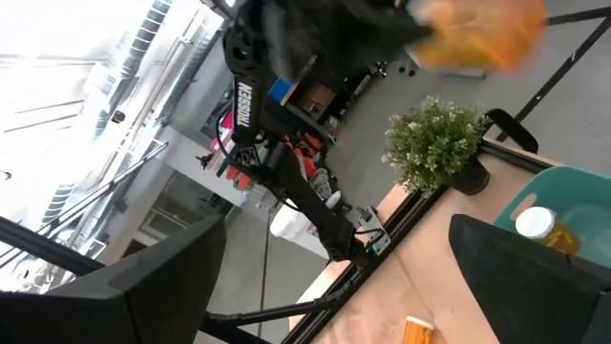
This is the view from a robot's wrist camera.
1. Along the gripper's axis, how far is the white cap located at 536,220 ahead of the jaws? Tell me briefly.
Roughly 26.1 cm ahead of the tips.
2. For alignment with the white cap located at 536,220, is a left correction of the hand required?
No
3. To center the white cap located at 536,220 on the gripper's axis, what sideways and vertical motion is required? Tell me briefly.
Move 29.3 cm right and 14.3 cm down.
